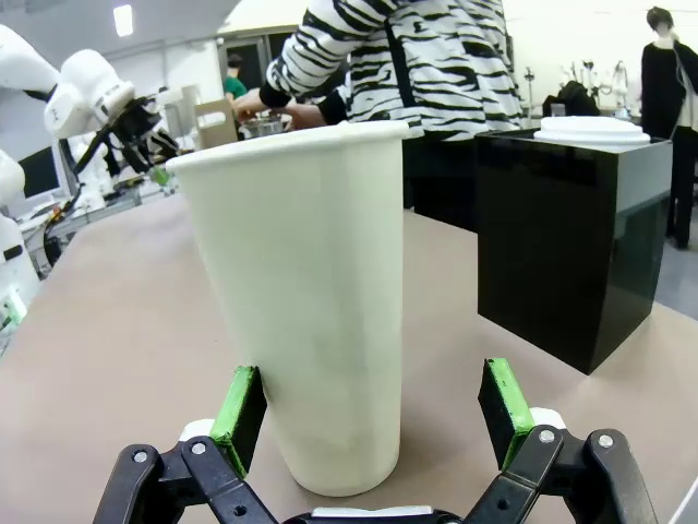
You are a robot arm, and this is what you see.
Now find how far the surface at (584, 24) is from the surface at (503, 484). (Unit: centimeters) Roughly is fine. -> 574 cm
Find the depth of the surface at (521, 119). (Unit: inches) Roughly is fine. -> 24 in
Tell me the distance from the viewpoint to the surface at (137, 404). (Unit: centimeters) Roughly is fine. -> 26 cm
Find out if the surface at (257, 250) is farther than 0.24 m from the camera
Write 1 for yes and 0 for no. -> 0
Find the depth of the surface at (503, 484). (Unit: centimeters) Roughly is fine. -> 8 cm
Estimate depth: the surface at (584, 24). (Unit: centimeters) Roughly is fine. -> 377 cm
